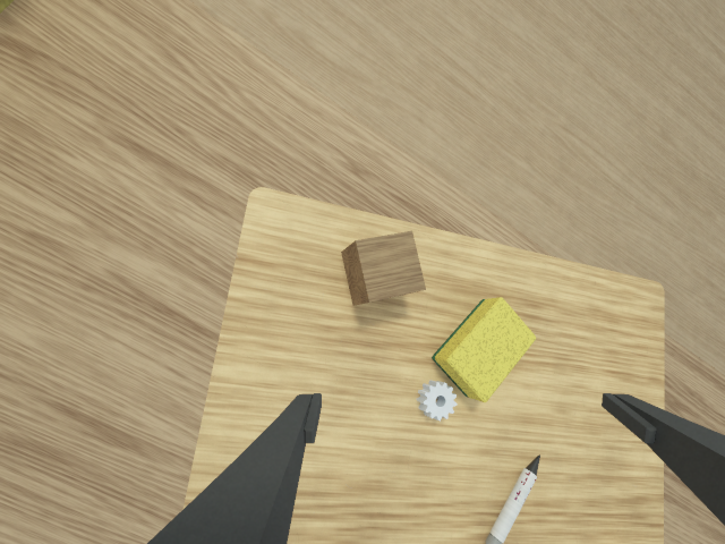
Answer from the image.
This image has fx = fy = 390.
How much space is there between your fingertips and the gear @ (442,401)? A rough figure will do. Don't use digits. Thirty-one centimetres
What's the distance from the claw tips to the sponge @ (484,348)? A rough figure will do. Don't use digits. Thirty centimetres
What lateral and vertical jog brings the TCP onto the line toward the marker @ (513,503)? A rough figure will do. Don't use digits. Thirteen centimetres right, twenty-six centimetres down
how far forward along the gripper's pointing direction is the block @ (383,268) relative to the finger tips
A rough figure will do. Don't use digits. Twenty-five centimetres
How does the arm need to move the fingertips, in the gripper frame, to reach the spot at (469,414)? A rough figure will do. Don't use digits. Nine centimetres right, seventeen centimetres down, twenty-eight centimetres forward
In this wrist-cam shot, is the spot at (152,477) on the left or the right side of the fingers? Left
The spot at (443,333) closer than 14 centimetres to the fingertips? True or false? False
